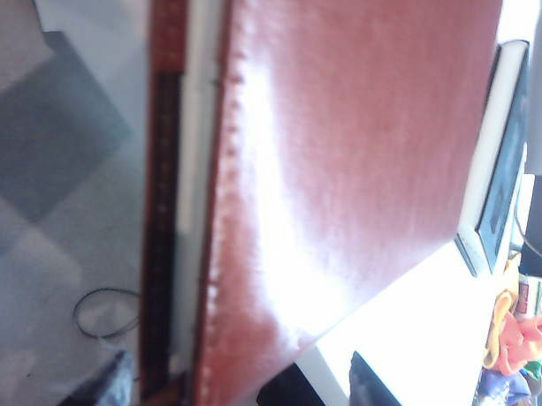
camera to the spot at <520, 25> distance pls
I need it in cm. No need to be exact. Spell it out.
forty-three centimetres

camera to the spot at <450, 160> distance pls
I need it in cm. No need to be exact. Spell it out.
nineteen centimetres

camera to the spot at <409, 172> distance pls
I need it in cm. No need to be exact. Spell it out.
fourteen centimetres

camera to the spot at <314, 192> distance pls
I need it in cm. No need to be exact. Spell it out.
nine centimetres

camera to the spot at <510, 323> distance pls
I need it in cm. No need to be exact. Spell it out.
ninety-two centimetres

